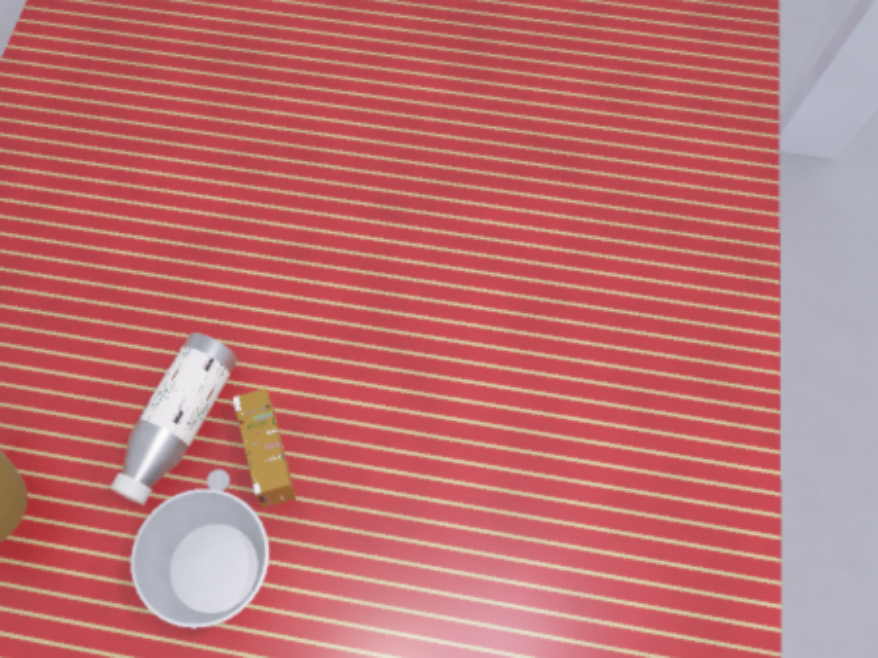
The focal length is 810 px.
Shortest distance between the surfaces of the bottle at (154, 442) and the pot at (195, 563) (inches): 1.2 inches
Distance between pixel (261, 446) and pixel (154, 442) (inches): 3.4 inches
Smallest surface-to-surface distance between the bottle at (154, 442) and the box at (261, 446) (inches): 0.9 inches
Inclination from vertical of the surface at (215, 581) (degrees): 90°
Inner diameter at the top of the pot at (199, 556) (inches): 3.9 inches
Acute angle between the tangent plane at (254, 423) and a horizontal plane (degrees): 0°
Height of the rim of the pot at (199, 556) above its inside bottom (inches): 2.2 inches
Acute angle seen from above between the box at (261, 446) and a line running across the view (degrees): 73°
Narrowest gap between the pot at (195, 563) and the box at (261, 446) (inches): 0.5 inches
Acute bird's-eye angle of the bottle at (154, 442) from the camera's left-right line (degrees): 67°
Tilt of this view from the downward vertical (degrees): 26°
